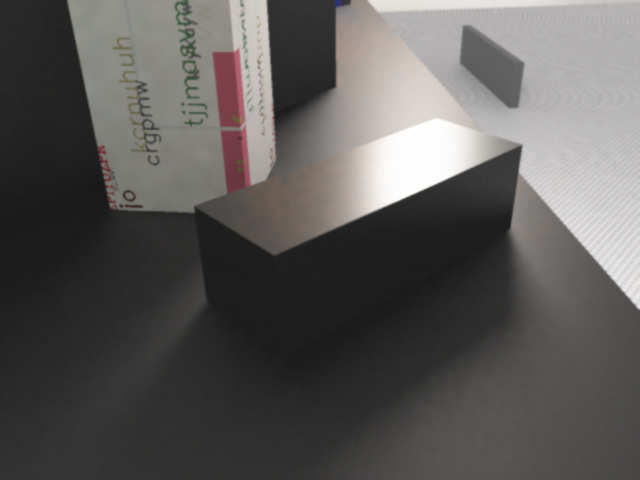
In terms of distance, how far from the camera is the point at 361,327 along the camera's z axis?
0.791ft

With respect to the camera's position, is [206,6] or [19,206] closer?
[206,6]

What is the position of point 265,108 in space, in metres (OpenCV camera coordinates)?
(-0.030, -0.073, 0.351)

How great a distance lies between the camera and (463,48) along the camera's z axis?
3382mm

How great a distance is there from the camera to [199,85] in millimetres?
292

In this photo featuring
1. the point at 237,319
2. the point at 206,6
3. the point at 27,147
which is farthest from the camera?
the point at 27,147

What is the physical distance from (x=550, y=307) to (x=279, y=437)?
0.399ft

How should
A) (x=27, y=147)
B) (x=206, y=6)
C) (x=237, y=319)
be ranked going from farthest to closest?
(x=27, y=147) → (x=206, y=6) → (x=237, y=319)

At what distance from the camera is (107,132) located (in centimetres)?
31.0

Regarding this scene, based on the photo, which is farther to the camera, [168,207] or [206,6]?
[168,207]

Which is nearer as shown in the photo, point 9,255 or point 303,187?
point 303,187

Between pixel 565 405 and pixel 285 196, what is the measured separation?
122 millimetres

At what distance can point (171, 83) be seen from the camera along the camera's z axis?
0.964 feet

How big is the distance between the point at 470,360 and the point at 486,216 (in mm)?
85

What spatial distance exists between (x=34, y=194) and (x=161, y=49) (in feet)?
0.372

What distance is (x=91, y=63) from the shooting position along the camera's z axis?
294 mm

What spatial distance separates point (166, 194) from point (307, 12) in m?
0.213

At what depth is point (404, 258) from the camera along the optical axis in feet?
0.836

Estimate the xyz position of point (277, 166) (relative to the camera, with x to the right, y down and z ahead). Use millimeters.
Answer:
(-25, -44, 378)

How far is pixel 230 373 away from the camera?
22.0 cm

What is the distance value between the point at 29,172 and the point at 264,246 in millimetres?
184

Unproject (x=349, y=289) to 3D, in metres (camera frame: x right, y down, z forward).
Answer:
(0.011, 0.019, 0.238)

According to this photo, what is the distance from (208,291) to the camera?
254 millimetres
